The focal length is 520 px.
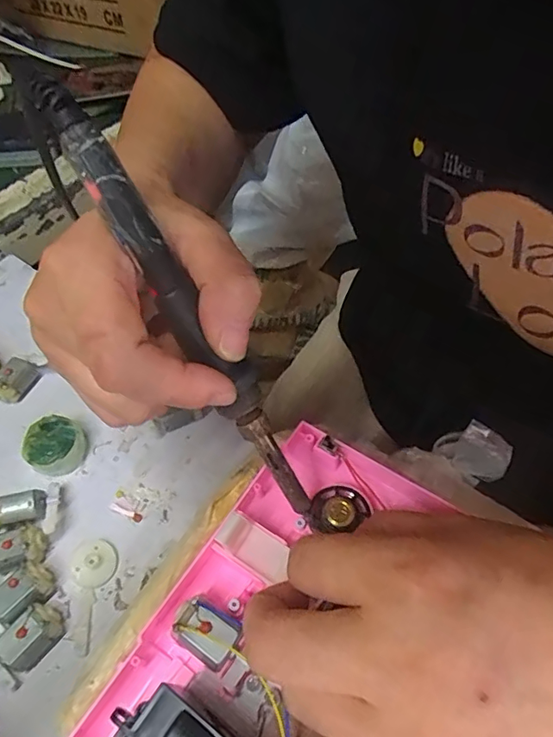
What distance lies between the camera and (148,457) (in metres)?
0.30

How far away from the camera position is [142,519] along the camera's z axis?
0.28m

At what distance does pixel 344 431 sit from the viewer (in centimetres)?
39.6

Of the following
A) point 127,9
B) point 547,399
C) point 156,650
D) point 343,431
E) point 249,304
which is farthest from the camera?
point 127,9

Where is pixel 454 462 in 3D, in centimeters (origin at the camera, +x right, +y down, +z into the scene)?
(9.1, 4.8, 26.6)

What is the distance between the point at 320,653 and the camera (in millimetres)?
150

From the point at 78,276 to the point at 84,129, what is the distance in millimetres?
47

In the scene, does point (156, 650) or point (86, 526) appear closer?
point (156, 650)

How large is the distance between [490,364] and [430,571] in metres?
0.20

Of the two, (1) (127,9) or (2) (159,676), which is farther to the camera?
(1) (127,9)

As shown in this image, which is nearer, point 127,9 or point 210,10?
point 210,10

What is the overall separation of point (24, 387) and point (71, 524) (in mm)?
102

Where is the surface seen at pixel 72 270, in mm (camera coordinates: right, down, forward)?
(-68, -32, 169)

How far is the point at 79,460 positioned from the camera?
297 millimetres

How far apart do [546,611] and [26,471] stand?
272 millimetres

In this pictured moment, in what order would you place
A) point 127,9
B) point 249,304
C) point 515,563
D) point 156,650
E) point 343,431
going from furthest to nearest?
1. point 127,9
2. point 343,431
3. point 156,650
4. point 249,304
5. point 515,563

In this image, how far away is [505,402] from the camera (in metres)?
0.31

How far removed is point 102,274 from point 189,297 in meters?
0.03

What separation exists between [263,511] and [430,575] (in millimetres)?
105

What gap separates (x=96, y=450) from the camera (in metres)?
0.30

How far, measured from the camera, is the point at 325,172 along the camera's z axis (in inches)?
24.90

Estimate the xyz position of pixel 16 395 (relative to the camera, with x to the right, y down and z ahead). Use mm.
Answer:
(-165, 17, 323)

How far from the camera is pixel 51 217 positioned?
17.59 inches
